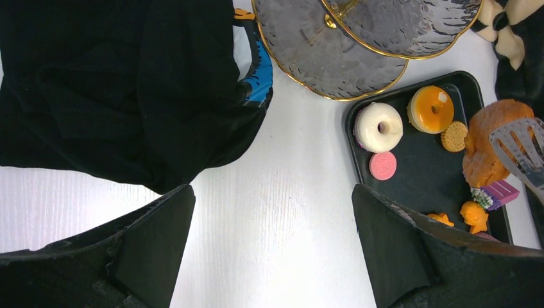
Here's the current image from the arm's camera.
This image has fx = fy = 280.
Looking at this photo, would you say the spot at pixel [340, 136] is nearer to the camera than the spot at pixel [510, 94]?
[A] Yes [B] No
[A] Yes

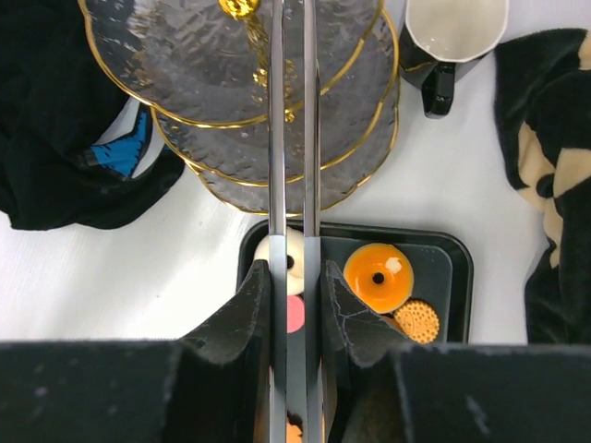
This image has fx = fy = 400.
Looking at this photo, would you say the spot at pixel [103, 332] is nearer to the camera than the spot at pixel [124, 117]?
[A] No [B] Yes
[A] No

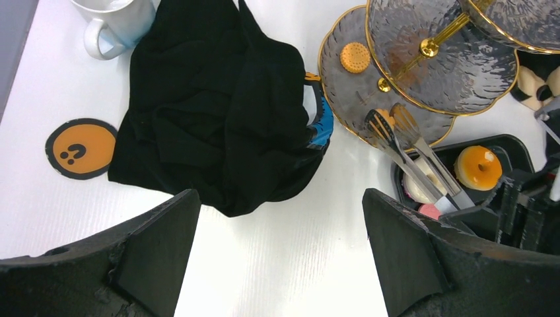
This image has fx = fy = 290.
Looking at this photo, would you say the spot at pixel [413, 272] is nearer to the camera than the spot at pixel [14, 90]?
[A] No [B] Yes
[B] Yes

